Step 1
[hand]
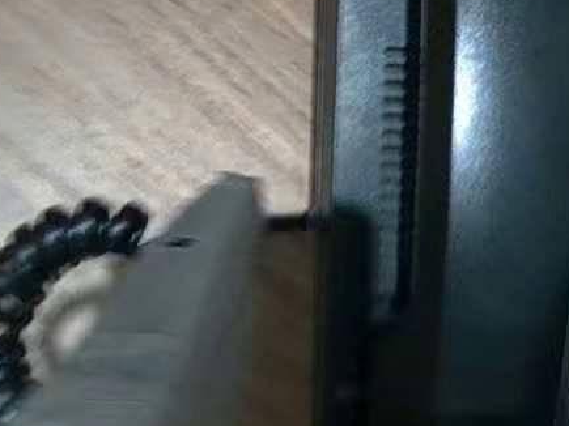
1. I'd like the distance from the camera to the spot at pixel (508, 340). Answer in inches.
roughly 7.7 in
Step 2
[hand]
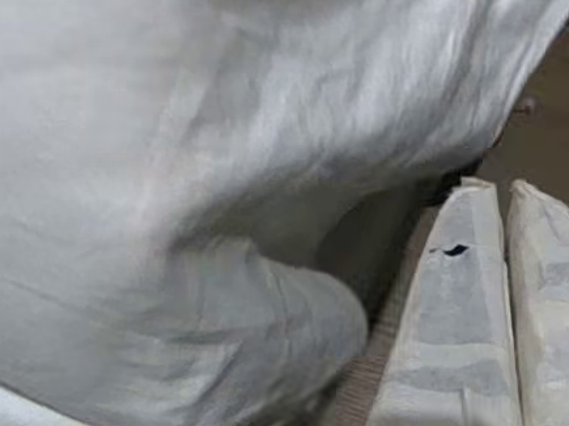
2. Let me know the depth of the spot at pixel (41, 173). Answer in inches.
roughly 6.6 in
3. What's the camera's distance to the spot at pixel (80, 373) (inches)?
roughly 7.5 in
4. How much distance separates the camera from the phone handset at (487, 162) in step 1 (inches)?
roughly 7.6 in
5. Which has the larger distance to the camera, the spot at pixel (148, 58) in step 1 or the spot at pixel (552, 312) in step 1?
the spot at pixel (148, 58) in step 1
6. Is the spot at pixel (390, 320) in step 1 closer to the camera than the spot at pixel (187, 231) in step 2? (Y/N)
N
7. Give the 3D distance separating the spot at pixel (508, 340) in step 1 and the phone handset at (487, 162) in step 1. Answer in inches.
roughly 1.7 in
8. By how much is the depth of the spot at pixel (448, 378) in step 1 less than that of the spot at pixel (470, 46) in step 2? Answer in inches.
1.5 in
